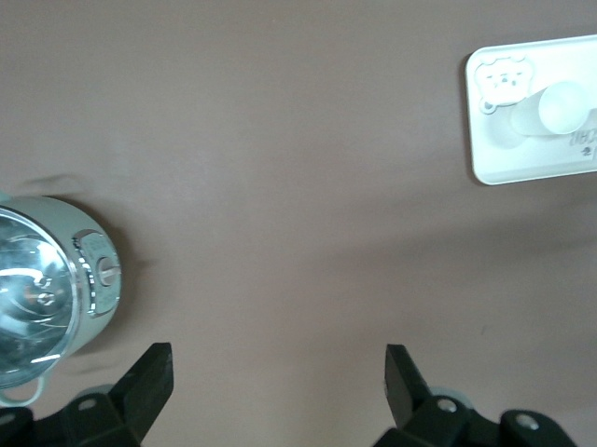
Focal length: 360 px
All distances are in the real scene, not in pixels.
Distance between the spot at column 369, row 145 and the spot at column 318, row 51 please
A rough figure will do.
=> About 17 centimetres
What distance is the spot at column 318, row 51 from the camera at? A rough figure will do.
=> About 57 centimetres
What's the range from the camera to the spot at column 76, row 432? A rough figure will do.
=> About 10 centimetres
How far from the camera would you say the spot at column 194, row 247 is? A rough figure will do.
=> About 59 centimetres
